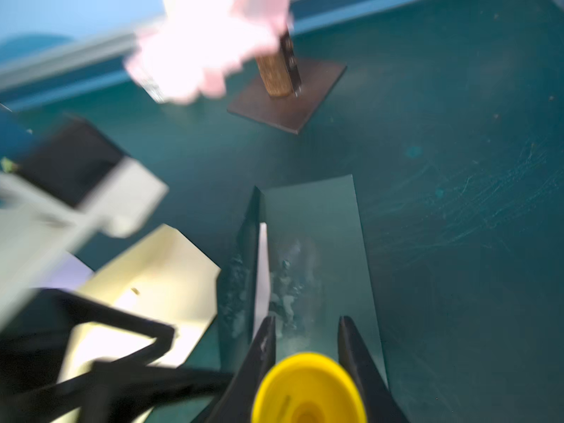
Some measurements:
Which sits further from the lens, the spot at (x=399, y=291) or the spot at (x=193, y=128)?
spot at (x=193, y=128)
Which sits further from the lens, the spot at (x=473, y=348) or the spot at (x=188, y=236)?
spot at (x=188, y=236)
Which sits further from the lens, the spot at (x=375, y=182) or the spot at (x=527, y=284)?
spot at (x=375, y=182)
